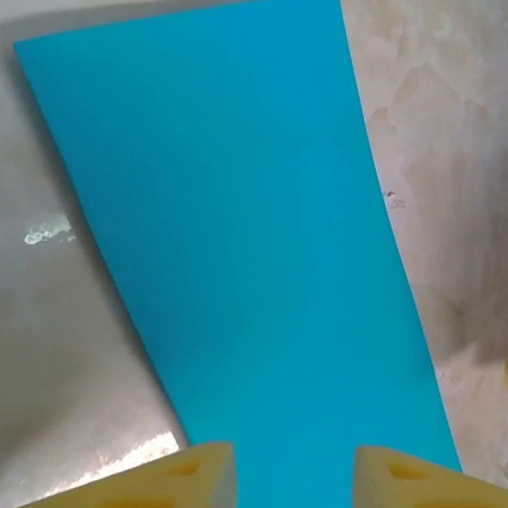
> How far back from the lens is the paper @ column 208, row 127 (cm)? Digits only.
12.4
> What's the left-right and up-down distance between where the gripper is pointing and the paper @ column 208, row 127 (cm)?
left 2.1 / up 5.0
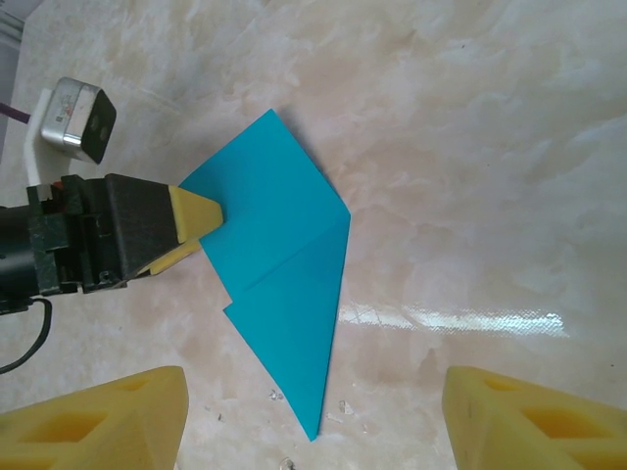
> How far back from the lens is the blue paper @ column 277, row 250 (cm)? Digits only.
25.1
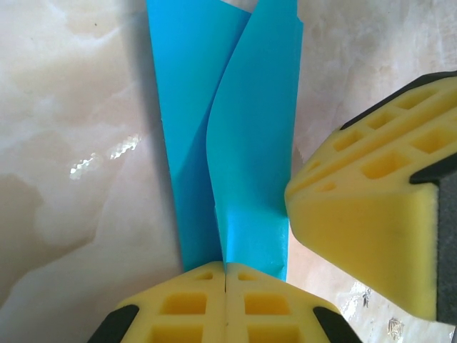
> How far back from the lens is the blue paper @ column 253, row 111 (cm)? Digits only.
10.4
